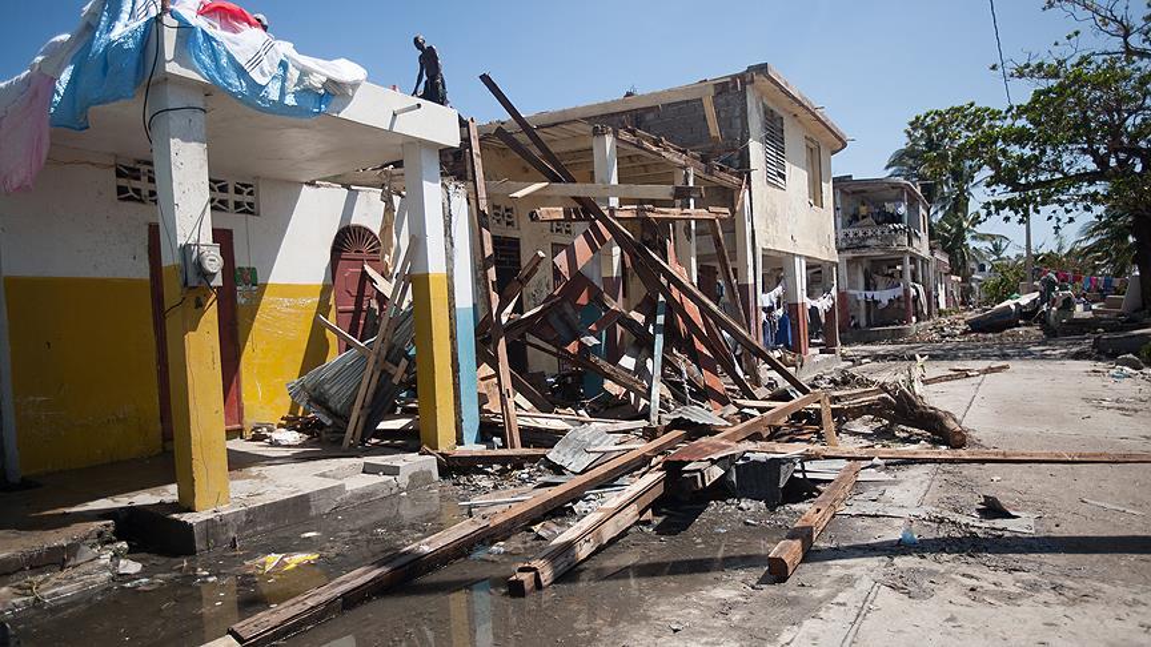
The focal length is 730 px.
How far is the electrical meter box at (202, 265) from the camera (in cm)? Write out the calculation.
Edges: (202, 243), (202, 287)
Physical span ≈ 30.9 cm
Span in pixels = 287 - 243 = 44 px
Distance = focal length × physical span / span in pixels = 730 × 30.9 / 44 = 512.7 cm
